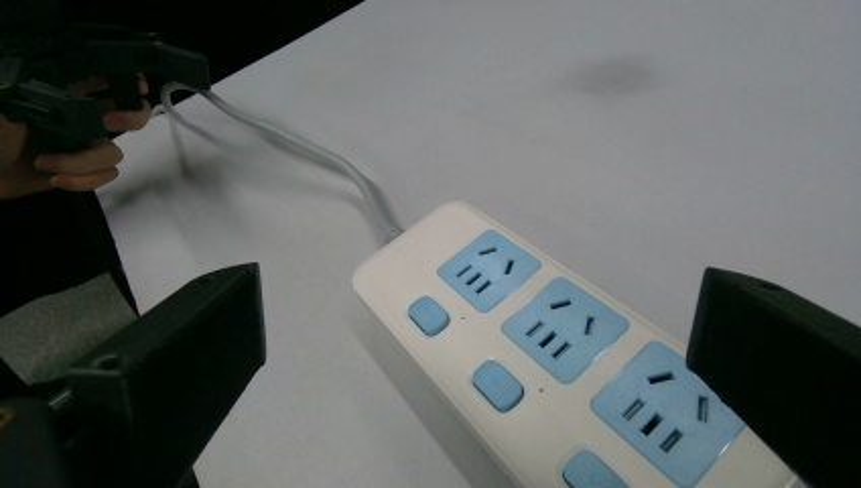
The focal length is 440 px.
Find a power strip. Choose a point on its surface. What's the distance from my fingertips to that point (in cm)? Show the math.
Where the fingertips would meet: pixel (464, 269), depth ≈ 11.2 cm
Power strip: pixel (565, 381), depth ≈ 14.8 cm
Forward = object depth − fingertip depth = 14.8 − 11.2 = 3.6 cm
Right of the fingertips ≈ 3.7 cm
Down from the fingertips ≈ 4.0 cm
Total distance = √(forward² + right² + down²) = √(3.6² + 3.7² + 4.0²) = 6.5 cm
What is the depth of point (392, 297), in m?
0.194
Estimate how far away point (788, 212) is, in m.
0.200
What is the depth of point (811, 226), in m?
0.192
